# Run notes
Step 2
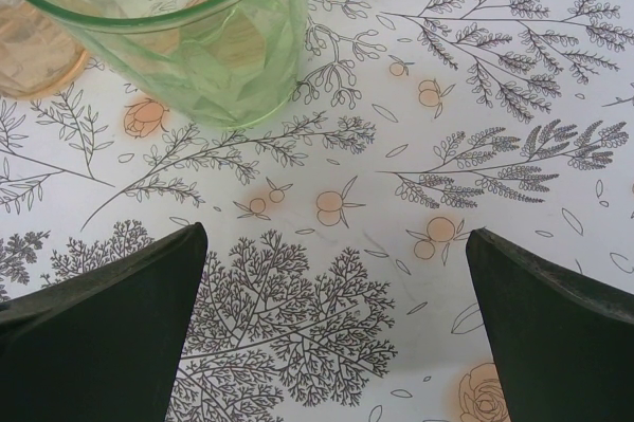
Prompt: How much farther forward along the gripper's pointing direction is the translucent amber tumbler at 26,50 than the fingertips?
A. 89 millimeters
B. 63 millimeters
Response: A. 89 millimeters

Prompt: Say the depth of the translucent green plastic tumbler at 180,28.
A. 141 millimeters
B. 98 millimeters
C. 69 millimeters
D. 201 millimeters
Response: B. 98 millimeters

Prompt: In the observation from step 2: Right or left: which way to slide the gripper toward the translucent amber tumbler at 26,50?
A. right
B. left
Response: B. left

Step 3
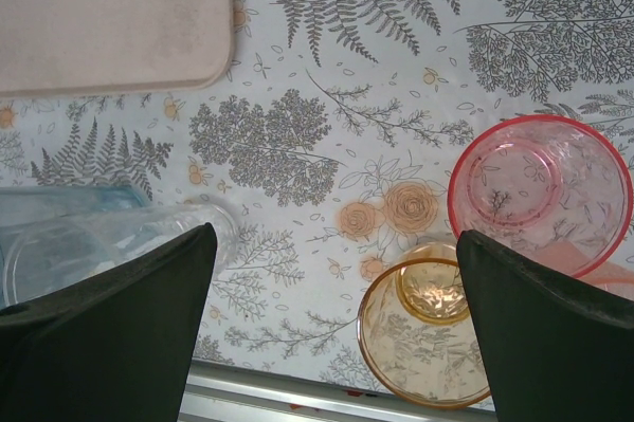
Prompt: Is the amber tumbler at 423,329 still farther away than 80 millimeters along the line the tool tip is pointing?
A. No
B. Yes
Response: A. No

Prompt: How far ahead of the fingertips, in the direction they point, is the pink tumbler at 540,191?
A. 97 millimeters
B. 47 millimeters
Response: A. 97 millimeters

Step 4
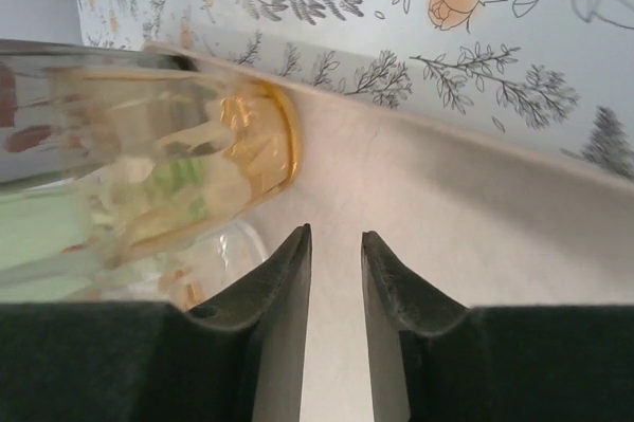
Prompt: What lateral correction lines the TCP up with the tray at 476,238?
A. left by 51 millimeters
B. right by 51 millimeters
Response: B. right by 51 millimeters

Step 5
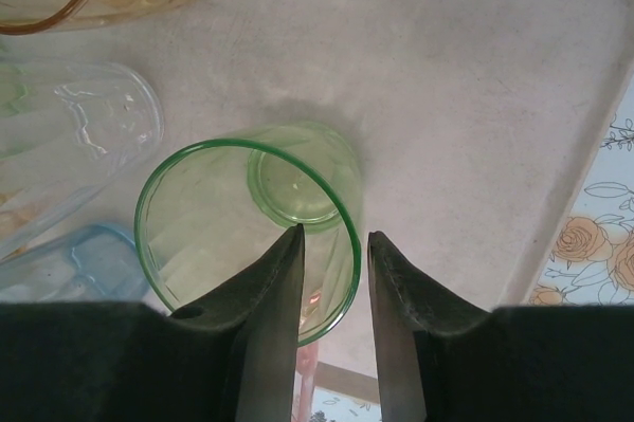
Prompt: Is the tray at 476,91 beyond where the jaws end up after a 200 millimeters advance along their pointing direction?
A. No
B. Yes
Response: A. No

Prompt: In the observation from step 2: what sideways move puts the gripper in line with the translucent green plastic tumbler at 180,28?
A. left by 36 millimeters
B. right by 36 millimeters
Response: A. left by 36 millimeters

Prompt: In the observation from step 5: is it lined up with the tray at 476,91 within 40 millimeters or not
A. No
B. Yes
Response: A. No

